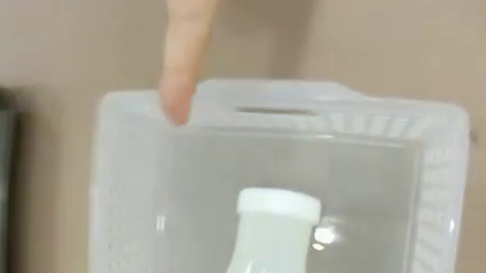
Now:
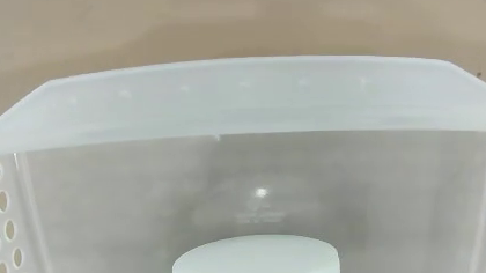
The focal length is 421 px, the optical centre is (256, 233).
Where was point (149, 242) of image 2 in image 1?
[228, 195]
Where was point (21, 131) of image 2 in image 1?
[201, 95]
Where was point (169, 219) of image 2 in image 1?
[241, 183]
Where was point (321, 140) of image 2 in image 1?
[321, 152]
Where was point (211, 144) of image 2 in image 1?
[268, 147]
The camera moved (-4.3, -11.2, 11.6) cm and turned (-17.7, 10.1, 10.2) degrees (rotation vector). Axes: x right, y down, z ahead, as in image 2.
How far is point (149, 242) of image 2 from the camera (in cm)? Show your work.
In image 1: (228, 195)
Lens distortion: small
With the camera's turn undone = (228, 195) rotated by (17.7, -10.1, -10.2) degrees = (127, 66)
Shift in y = 66 − 242 = -176 px
Pixels from centre = 66 − 233 = -167 px
Depth = (focal length × move down − pixels from centre × move ahead) / shift = (421 × (-11.2) − (-167) × 11.6) / (-176) = (-4715.2 − (-1937.2)) / (-176) = -2778 / (-176) = 15.8 cm
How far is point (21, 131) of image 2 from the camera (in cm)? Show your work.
In image 1: (201, 95)
Lens distortion: too large to triangulate
Depth by eye ≈ 6.6 cm
